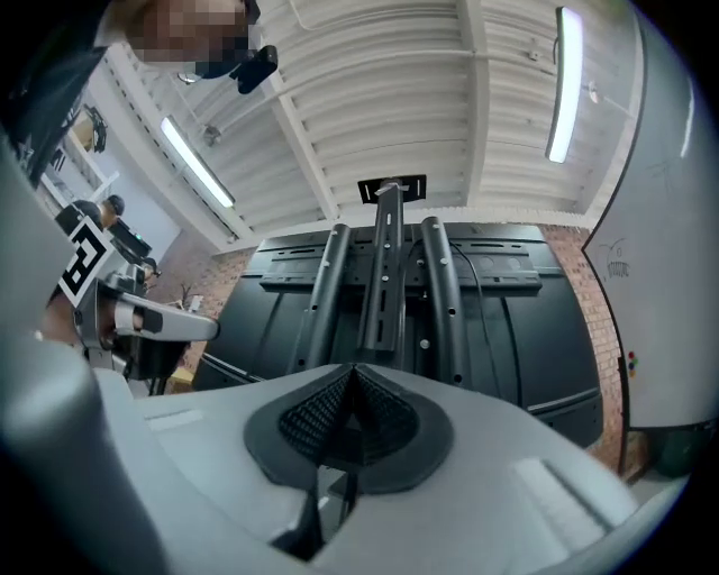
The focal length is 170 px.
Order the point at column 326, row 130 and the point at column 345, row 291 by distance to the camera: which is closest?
The point at column 345, row 291.
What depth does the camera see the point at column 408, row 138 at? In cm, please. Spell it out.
One hundred thirteen centimetres.
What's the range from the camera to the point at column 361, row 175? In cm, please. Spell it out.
One hundred forty-nine centimetres.
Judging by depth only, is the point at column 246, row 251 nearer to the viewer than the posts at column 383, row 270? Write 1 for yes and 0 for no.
0
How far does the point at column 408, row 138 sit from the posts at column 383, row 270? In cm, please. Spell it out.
One hundred forty-eight centimetres.
